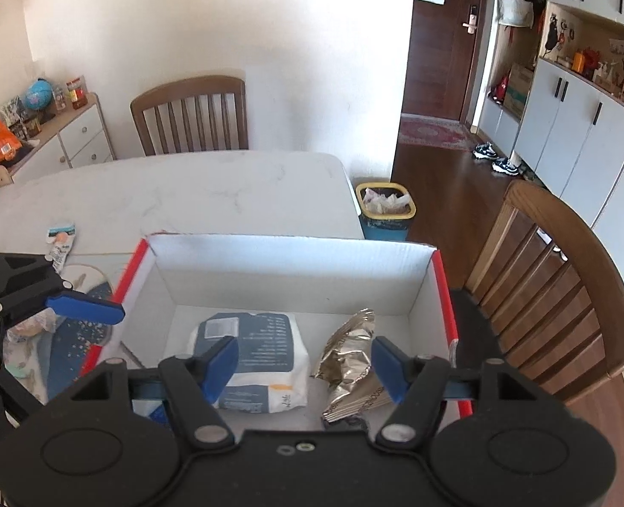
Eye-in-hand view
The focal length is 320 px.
is the camera less than 0.4 m away from pixel [297, 272]
yes
is the camera less than 0.63 m away from pixel [116, 103]
no
is the camera less than 3 m away from pixel [466, 150]
yes
is the camera less than 1.1 m away from pixel [494, 117]
no
is the camera less than 0.4 m away from pixel [240, 64]
no
is the camera less than 1 m away from pixel [467, 56]
no
Measure pixel [240, 64] to pixel [494, 117], straight line.
Measured in 3D, the distance from pixel [240, 64] to pixel [494, 117] is 2.23 m.
